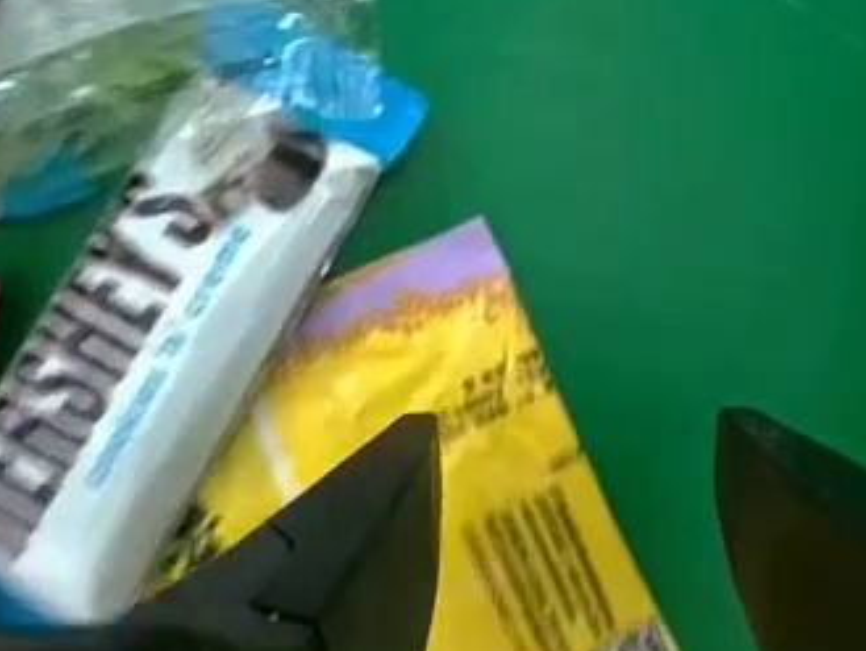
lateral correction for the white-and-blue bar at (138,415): Left
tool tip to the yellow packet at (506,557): 2.1 cm
